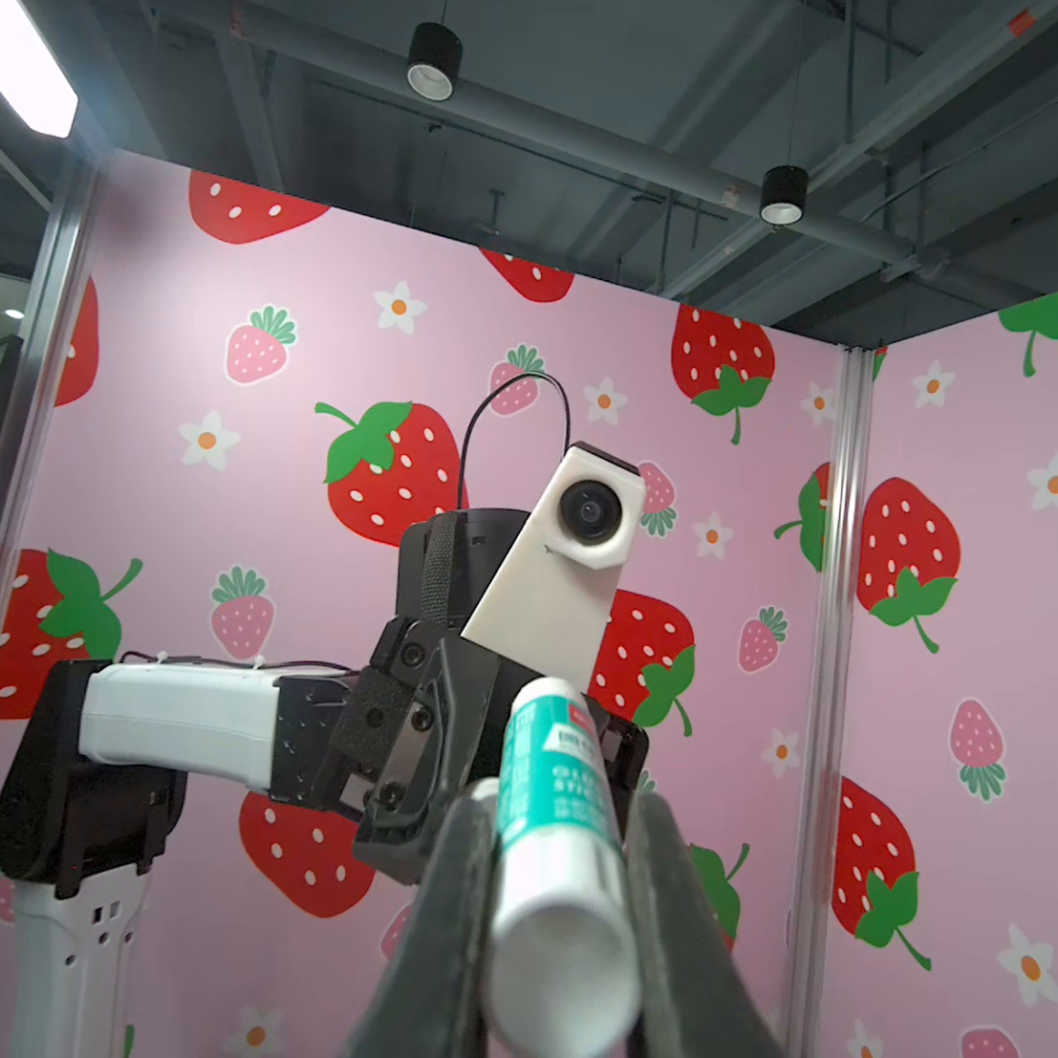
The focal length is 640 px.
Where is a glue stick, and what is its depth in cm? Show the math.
Position in the image: (562, 983)
Edge pixels: (498, 867), (623, 867)
Apparent size = 623 - 498 = 125 px
Real size ≈ 1.5 cm
Distance from the camera = focal length × real size / apparent size = 640 × 1.5 / 125 = 7.7 cm
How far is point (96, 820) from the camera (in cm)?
40.4
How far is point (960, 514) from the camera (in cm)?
77.3
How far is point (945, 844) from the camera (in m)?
0.72
